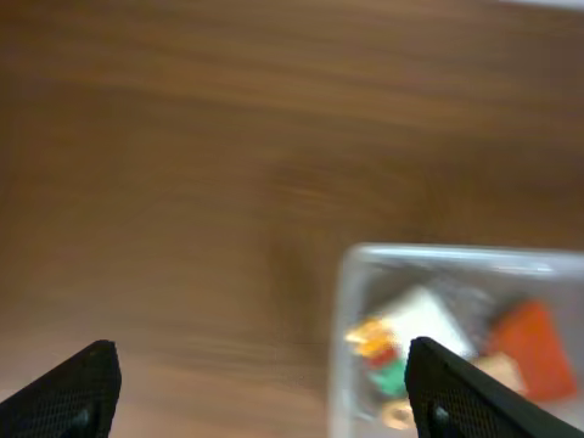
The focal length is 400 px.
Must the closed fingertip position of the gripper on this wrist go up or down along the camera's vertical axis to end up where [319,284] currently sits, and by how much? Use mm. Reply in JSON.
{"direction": "down", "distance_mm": 31}

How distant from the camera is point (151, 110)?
16.16 inches

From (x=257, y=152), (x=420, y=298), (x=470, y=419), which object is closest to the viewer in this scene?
(x=470, y=419)

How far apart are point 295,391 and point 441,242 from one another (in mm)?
205

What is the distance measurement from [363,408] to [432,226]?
19.0cm

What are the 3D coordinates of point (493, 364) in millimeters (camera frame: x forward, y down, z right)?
(373, 134, 185)

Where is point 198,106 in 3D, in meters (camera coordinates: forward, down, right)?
(0.411, -0.119, -0.099)

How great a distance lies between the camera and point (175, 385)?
384mm

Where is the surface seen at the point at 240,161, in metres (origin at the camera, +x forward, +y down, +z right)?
(0.406, -0.060, -0.054)

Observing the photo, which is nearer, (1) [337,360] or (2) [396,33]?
(1) [337,360]

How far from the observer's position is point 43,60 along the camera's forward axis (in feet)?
1.36

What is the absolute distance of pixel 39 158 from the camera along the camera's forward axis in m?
0.40

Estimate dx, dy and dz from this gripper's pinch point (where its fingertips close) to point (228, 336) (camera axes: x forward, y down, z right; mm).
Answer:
(294, 83, -57)

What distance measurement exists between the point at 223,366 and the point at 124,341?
103 mm

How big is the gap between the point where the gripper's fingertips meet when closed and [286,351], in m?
0.31

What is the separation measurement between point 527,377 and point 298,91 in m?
0.35

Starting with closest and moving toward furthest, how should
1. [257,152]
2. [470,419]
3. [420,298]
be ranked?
[470,419]
[420,298]
[257,152]

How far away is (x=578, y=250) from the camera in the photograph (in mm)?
402

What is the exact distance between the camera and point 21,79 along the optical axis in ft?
1.35

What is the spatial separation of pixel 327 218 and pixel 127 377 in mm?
257

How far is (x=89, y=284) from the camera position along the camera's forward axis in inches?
15.43

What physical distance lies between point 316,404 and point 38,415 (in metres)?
0.36

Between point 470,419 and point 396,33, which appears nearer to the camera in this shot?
point 470,419

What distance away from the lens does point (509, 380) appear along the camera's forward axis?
0.37 metres

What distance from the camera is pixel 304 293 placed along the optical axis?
0.39 meters

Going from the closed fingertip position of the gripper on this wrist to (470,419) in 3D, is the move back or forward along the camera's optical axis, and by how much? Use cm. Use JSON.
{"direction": "back", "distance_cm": 2.5}

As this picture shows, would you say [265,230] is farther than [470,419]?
Yes
